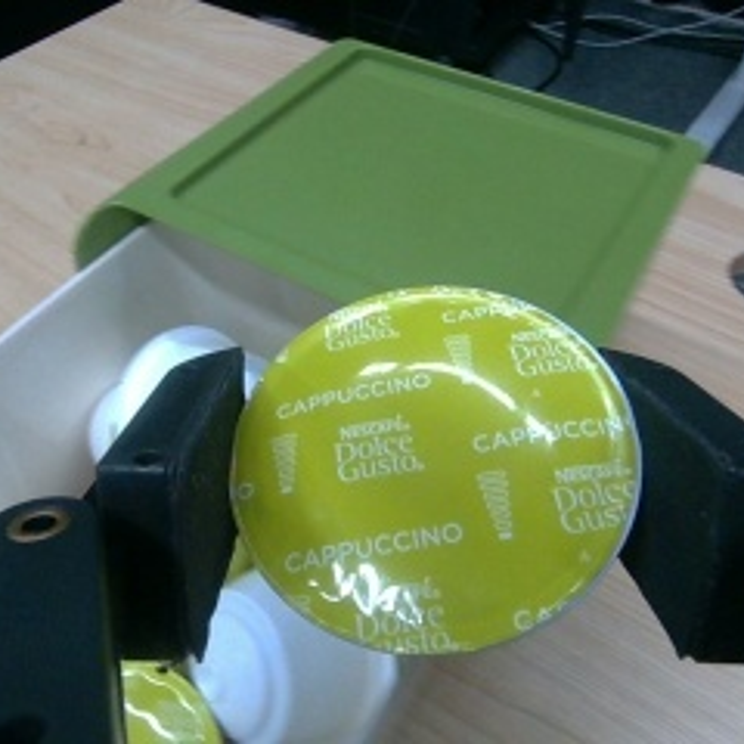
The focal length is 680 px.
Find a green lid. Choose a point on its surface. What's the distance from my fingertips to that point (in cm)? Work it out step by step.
Where the fingertips would meet: pixel (402, 410), depth ≈ 11.2 cm
Green lid: pixel (398, 175), depth ≈ 20.3 cm
Forward = object depth - fingertip depth = 20.3 - 11.2 = 9.1 cm
Right of the fingertips ≈ 0.6 cm
Down from the fingertips ≈ -6.6 cm
Total distance = √(forward² + right² + down²) = √(9.1² + 0.6² + (-6.6)²) = 11.3 cm
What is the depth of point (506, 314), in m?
0.08
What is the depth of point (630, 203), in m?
0.19
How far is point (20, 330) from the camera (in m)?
0.18
